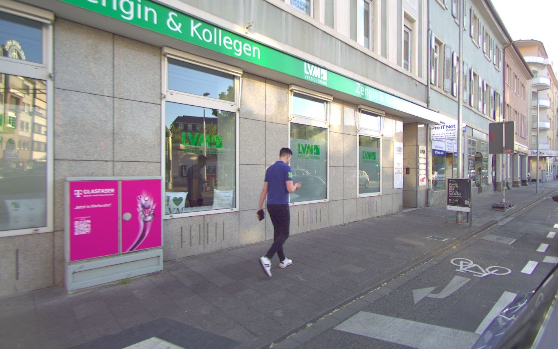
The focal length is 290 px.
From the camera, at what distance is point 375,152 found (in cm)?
894

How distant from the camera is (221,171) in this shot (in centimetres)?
598

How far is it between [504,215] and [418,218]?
3.36 metres

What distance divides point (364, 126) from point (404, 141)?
2843mm

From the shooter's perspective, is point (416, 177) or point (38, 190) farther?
point (416, 177)

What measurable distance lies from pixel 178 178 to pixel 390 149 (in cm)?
1300

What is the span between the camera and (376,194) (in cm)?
898

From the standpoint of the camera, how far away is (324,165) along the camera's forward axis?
7.50 metres

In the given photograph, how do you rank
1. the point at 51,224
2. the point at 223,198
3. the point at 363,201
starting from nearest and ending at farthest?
the point at 51,224 < the point at 223,198 < the point at 363,201

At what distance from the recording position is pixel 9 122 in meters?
3.34

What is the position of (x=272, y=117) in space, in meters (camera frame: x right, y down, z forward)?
(-0.07, -1.09, 6.05)

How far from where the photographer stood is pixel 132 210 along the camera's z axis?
3.91 m

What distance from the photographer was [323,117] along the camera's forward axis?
754cm

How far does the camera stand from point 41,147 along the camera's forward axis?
3556 mm

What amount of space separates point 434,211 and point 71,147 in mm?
10388

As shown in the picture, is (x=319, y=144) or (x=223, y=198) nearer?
(x=223, y=198)

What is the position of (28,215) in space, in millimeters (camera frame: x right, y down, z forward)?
(-2978, 518, 3479)

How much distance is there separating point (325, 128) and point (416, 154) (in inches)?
223

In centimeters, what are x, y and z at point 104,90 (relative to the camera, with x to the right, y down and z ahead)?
(-236, -107, 398)

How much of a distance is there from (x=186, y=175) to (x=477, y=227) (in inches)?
451

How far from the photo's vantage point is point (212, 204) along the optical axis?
5.52m

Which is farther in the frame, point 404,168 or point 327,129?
point 404,168

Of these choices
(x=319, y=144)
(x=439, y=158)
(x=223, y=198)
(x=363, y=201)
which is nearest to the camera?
(x=223, y=198)
